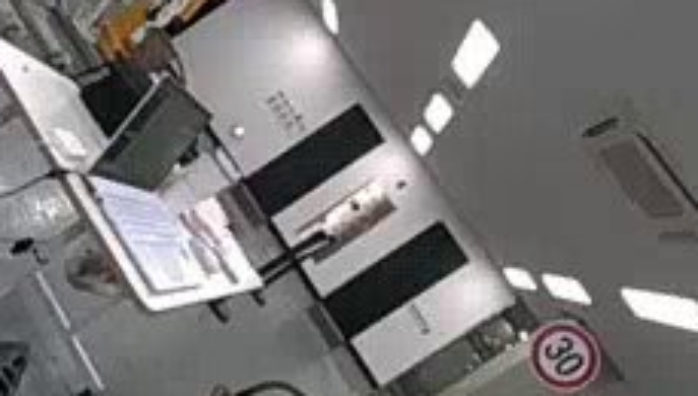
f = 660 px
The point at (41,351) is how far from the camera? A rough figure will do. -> approx. 206 cm
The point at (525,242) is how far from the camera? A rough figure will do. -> approx. 757 cm
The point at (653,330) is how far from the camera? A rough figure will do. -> approx. 582 cm
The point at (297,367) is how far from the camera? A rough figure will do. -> approx. 622 cm
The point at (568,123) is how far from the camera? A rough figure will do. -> approx. 474 cm
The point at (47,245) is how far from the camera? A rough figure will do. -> approx. 115 cm
